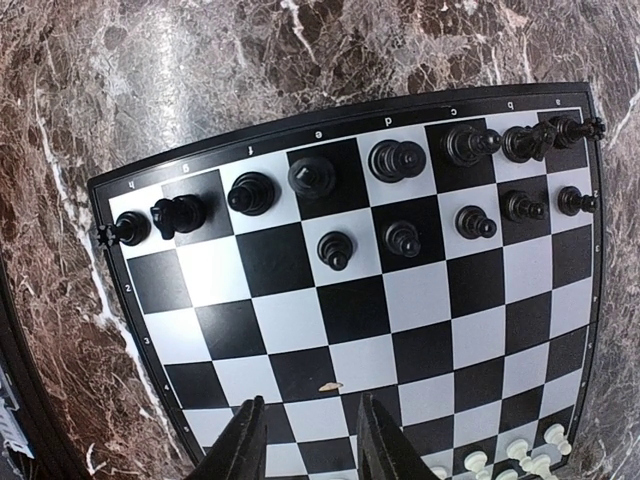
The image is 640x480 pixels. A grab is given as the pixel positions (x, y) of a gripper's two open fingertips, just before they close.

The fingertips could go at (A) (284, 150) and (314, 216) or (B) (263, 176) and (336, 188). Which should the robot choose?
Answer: A

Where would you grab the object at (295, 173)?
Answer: [[316, 141], [317, 213]]

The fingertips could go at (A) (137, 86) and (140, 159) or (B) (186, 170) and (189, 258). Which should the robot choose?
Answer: B

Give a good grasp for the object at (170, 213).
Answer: [[167, 147], [205, 276]]

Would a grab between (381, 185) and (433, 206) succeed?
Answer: No

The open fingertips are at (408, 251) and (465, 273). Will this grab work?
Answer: No

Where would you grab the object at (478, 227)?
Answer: [[440, 211], [499, 232]]

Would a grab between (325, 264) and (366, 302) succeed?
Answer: No

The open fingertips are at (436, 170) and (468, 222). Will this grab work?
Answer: No

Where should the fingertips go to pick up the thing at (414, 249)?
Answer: [[356, 232], [441, 243]]

